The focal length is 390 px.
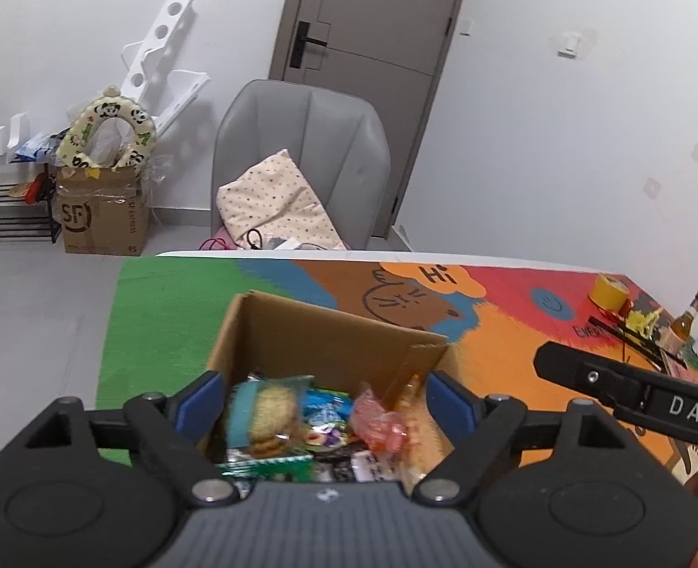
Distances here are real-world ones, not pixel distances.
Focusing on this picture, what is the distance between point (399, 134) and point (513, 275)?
155.7 cm

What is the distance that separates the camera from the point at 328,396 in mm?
288

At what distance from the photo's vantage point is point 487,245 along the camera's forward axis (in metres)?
1.564

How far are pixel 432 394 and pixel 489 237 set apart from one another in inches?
60.61

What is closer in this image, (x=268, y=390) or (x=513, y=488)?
(x=513, y=488)

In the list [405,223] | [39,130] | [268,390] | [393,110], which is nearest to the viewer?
[268,390]

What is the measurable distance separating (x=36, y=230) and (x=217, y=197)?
1.362 metres

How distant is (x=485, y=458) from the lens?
7.1cm

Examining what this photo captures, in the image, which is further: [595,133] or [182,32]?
[182,32]

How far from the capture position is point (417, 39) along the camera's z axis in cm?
168.7

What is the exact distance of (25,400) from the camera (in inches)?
33.23

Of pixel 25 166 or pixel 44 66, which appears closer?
pixel 44 66

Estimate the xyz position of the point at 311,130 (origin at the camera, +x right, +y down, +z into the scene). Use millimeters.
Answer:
(-99, -421, 1010)

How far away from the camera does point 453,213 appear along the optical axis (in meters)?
1.782

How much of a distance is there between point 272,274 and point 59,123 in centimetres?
169.6

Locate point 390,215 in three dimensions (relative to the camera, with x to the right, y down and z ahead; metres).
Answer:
(0.249, -0.405, 2.267)

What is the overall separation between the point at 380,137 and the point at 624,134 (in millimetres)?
788

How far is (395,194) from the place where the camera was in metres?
2.199

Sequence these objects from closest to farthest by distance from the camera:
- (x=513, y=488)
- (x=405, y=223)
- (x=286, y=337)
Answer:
(x=513, y=488), (x=286, y=337), (x=405, y=223)

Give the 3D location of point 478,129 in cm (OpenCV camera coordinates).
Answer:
(59.1, -69.2, 159.1)

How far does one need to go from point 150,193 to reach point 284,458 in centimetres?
165.8

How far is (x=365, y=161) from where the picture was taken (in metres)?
1.011

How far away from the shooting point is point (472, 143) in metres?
1.639
